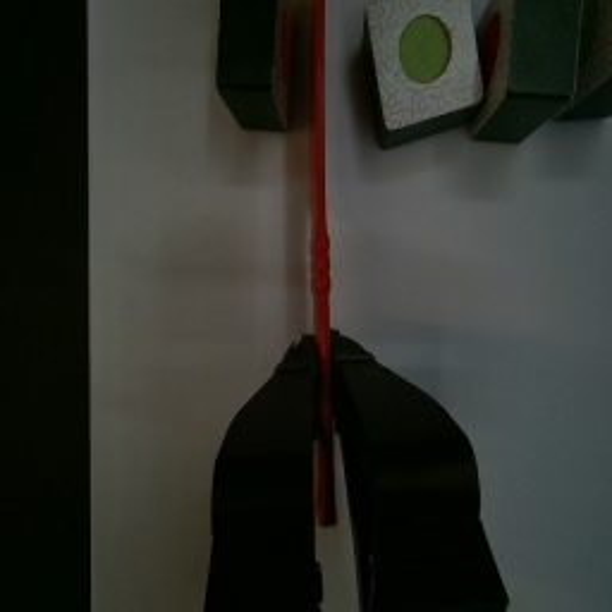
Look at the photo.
The actual distance between pixel [589, 144] and pixel [39, 562] is close to 28.0cm.
Judging by eye, pixel [37, 357] is 17.2cm from the camera.
The Euclidean distance from pixel [37, 357] to pixel [254, 381] measures 10.3cm.
In camera coordinates, pixel [254, 381] has a depth of 16.5cm.
In this image, the depth of pixel [135, 366] is roughly 16.9cm.
Measured from the camera, pixel [39, 562] is 17.5cm away.
